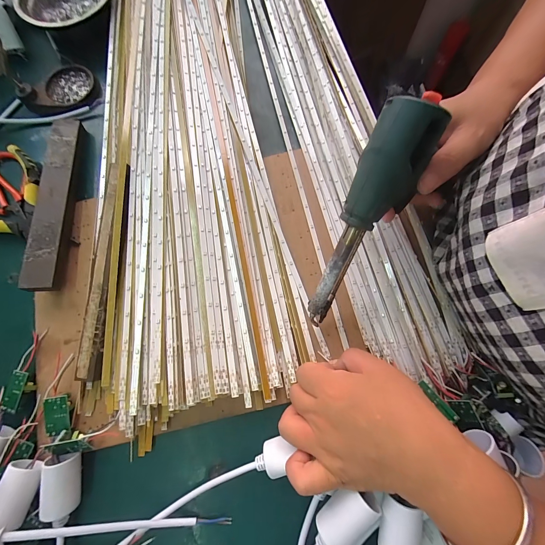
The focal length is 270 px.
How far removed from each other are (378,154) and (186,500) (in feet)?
1.046

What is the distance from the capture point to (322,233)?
0.953 feet

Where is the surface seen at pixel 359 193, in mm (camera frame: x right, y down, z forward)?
(63, -58, 193)

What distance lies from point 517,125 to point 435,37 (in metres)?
0.966

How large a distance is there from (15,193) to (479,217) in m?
0.470

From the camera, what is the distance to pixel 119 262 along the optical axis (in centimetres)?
26.6

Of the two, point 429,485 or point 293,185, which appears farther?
point 293,185

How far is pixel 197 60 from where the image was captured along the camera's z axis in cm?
31.6

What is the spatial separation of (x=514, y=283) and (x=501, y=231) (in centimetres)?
3.4

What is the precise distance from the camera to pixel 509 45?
0.735 feet

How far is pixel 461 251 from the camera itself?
0.203m

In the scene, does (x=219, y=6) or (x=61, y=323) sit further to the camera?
(x=219, y=6)

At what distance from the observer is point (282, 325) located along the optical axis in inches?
10.16

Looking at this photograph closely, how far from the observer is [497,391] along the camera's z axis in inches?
9.42

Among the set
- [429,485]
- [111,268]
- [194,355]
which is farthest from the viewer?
[111,268]

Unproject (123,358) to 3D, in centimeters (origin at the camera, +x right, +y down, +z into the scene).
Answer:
(-14.0, 8.1, 25.0)

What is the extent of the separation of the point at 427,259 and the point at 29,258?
0.398 metres

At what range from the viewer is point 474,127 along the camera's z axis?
0.648ft

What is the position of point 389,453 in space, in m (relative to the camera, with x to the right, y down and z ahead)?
(0.075, 0.117, 0.170)

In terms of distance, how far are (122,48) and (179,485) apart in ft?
1.601

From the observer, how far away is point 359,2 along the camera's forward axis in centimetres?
80.1

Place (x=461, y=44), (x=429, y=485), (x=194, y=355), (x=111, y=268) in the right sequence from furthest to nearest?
(x=461, y=44) → (x=111, y=268) → (x=194, y=355) → (x=429, y=485)
